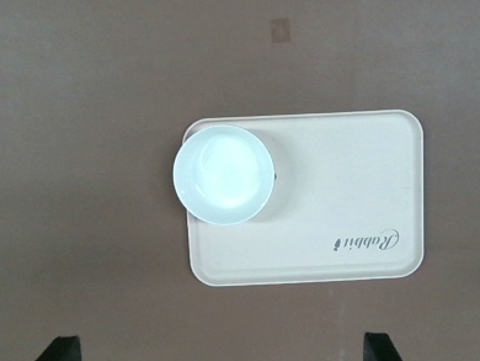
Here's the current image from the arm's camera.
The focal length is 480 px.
Measure the sideways offset of the white bowl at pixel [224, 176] from the jaws. Answer in inches. Answer in a sentence.
I'd say 1.1in to the left.

Approach-axis distance from fingertips to the white bowl, please. Answer in inches. Tell me briefly.
17.2in ahead.

